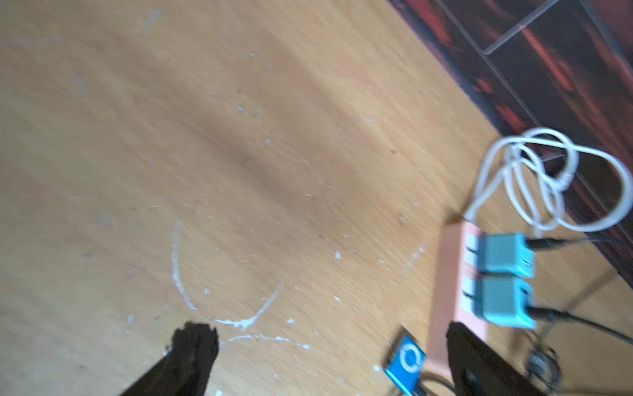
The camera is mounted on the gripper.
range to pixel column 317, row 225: 23.8cm.
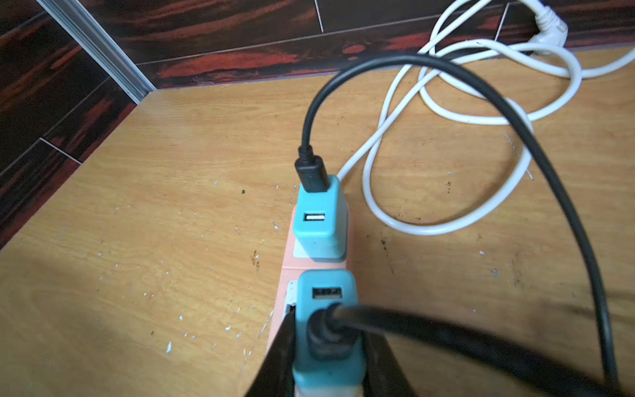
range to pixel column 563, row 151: 18.8cm.
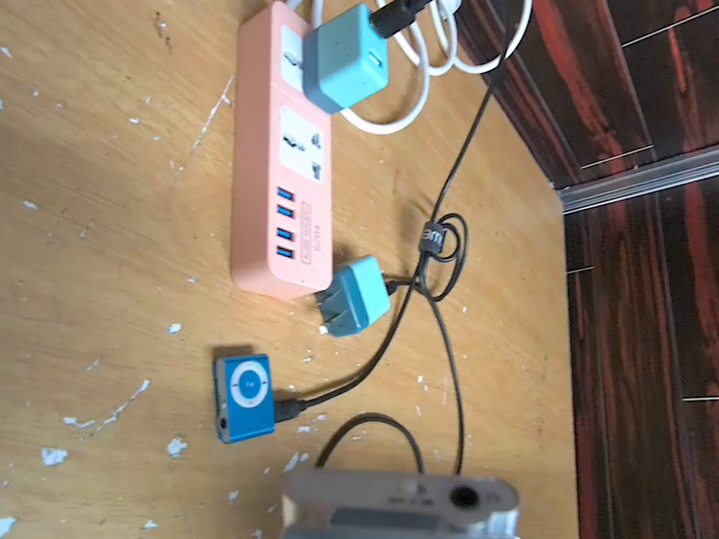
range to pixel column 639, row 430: 67.2cm.
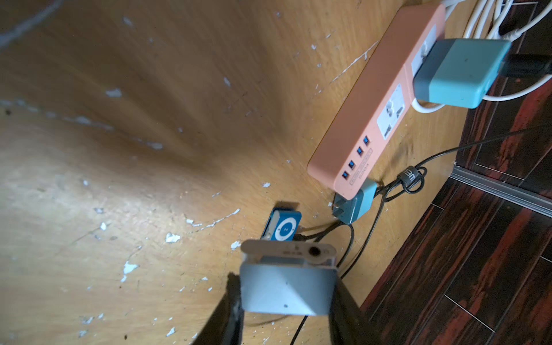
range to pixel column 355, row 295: 50.7cm.
